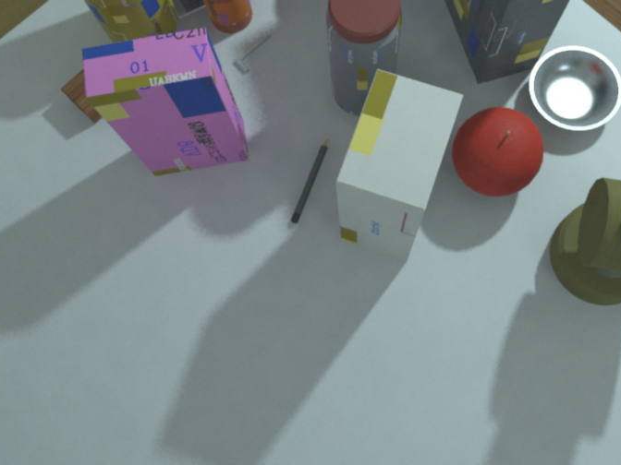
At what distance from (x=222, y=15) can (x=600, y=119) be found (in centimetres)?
37.1

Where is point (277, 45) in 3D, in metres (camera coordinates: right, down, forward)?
(-0.033, -0.188, 0.682)

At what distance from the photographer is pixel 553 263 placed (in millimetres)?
600

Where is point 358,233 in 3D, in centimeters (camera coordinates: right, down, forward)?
(4.1, 0.1, 58.4)

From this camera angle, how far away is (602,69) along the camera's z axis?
63.6cm

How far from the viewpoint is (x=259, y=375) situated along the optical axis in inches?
23.76

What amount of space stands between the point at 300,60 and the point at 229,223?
180mm

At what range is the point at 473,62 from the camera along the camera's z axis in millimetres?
649

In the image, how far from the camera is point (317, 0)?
0.692 metres

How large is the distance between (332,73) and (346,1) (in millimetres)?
93

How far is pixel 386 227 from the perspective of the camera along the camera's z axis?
530 millimetres

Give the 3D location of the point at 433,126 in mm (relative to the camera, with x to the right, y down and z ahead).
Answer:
(86, -73, 468)

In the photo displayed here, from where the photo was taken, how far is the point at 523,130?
56.8cm

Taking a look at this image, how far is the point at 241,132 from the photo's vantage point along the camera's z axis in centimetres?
62.6

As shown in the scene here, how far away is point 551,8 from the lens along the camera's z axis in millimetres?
551
